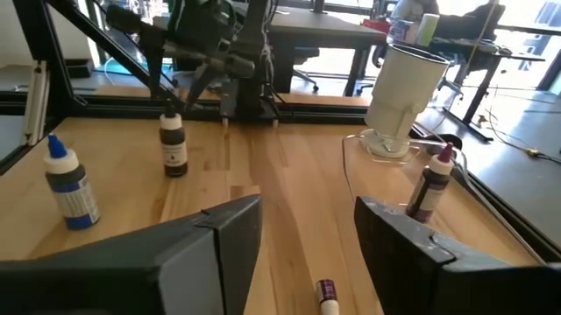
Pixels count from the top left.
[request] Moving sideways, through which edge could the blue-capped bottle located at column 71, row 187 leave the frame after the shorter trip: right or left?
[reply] Left.
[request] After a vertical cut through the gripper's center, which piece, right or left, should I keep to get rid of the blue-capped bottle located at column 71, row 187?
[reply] Right.
